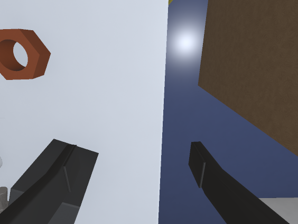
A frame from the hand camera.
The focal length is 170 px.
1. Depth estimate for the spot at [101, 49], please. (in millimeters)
~131 mm
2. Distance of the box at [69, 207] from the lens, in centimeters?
~10.7 cm
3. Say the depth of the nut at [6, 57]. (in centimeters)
~12.0 cm
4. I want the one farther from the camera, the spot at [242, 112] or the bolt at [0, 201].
the spot at [242, 112]
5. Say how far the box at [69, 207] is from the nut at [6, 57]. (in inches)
~4.5 in
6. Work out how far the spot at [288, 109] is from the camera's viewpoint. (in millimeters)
~388 mm
